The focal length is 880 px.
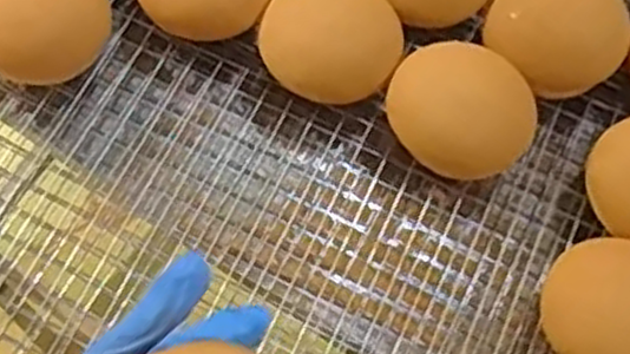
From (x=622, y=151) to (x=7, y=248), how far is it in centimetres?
41.0

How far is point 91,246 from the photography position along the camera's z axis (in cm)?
57.1

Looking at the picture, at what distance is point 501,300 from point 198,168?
0.223m

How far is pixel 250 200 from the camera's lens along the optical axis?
0.608m

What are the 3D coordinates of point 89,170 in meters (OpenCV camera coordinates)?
(-0.157, -0.005, 0.598)

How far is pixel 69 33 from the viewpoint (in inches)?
23.87

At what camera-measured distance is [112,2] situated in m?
0.654

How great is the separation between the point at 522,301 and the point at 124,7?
35.5 centimetres

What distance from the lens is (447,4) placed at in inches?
26.36

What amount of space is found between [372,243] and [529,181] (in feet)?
0.407

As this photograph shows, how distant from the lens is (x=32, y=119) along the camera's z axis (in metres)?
0.612

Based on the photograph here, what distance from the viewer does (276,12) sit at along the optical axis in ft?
2.049

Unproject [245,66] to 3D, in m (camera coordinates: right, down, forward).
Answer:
(-0.051, -0.080, 0.642)

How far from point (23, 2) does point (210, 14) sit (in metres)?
0.130

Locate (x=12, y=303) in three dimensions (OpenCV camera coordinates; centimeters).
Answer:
(-19.6, 8.2, 55.0)

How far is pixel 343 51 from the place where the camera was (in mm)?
621

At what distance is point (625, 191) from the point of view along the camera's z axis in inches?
23.59

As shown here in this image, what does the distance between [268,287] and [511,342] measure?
163mm
